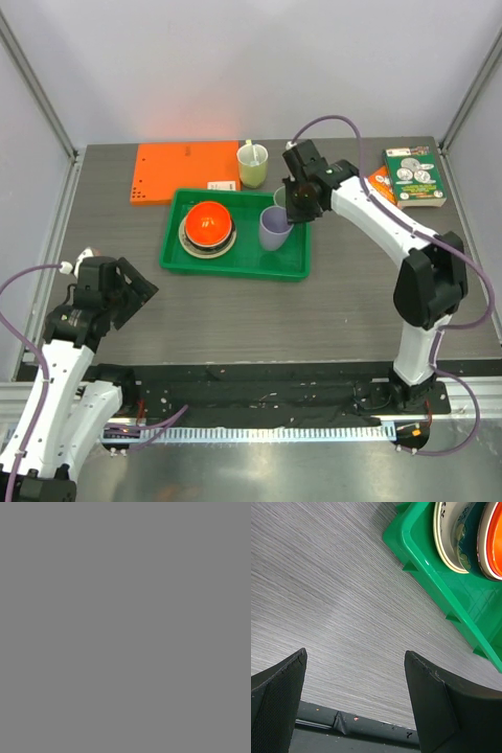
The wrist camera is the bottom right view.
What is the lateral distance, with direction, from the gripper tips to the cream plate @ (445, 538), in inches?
4.6 in right

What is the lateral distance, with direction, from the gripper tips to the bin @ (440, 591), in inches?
3.9 in right

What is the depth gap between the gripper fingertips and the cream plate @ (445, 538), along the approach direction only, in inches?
~7.3 in

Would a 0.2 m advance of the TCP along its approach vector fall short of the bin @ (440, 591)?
nope

